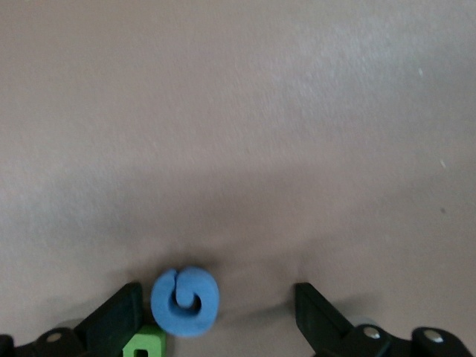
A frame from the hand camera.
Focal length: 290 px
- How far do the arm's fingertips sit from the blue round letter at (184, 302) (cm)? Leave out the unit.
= 3.5
